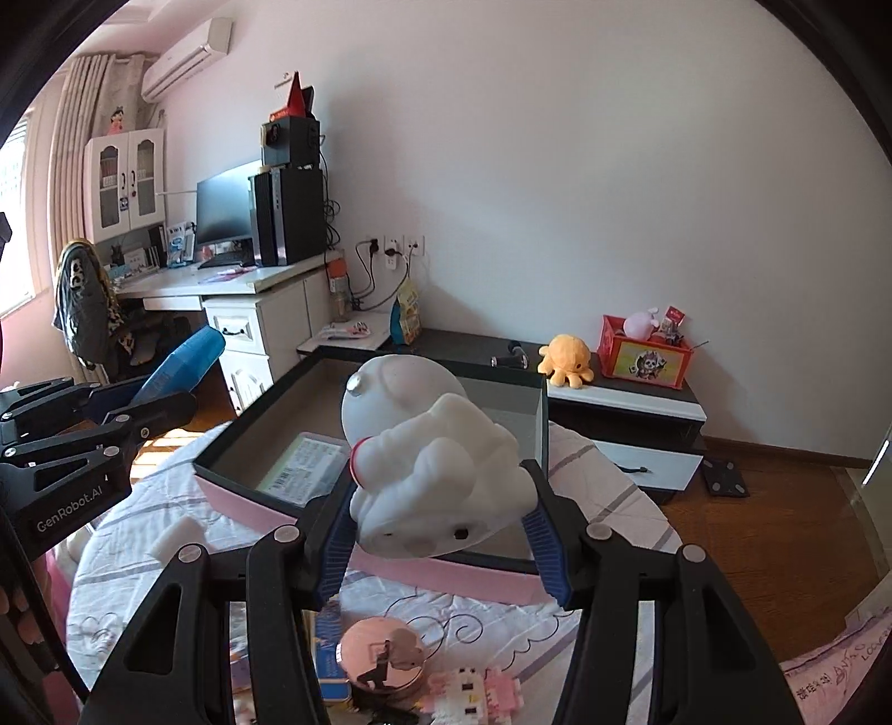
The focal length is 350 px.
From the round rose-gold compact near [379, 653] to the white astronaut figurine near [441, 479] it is 0.129 meters.
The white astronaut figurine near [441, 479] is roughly 0.044 meters across.
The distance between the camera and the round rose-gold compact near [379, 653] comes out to 0.130 meters.
